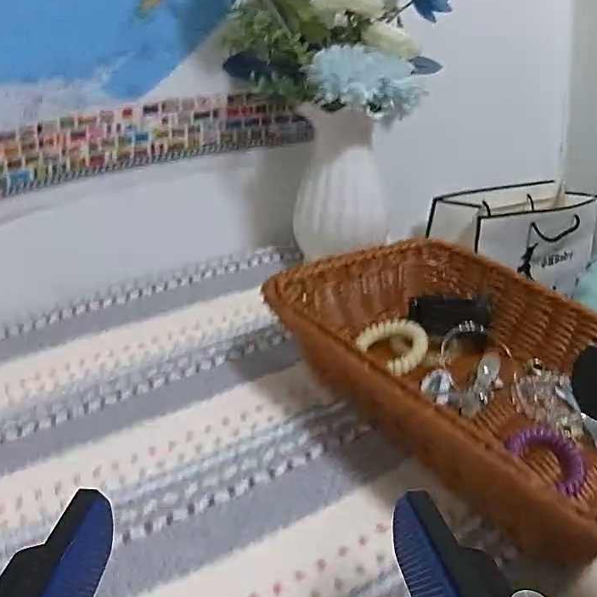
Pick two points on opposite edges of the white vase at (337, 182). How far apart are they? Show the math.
True size ≈ 7.5 cm
Endpoints: (301, 182), (381, 182)
Size in pixels = 381 - 301 = 80 px
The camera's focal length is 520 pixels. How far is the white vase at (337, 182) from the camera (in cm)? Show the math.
Distance = focal length · true size / size in pixels = 520 · 7.5 / 80 = 48.8 cm
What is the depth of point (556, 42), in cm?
64.1
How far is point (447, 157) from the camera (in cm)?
63.5
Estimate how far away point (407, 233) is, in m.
0.662
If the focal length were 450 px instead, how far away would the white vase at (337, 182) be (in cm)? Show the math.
Distance = focal length · true size / size in pixels = 450 · 7.5 / 80 = 42.2 cm
